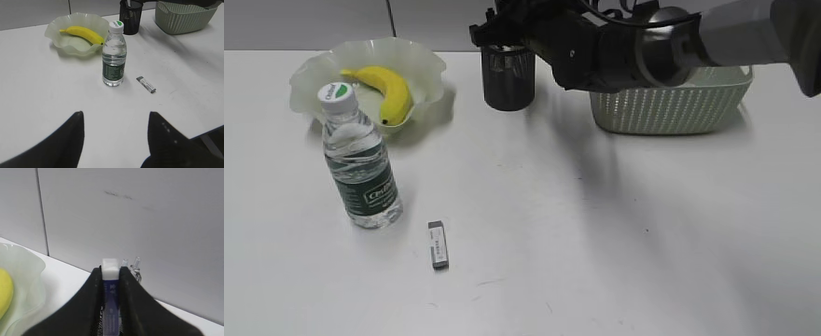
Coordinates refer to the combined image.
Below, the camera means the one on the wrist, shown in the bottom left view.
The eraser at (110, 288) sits 9mm from the gripper's fingertips.
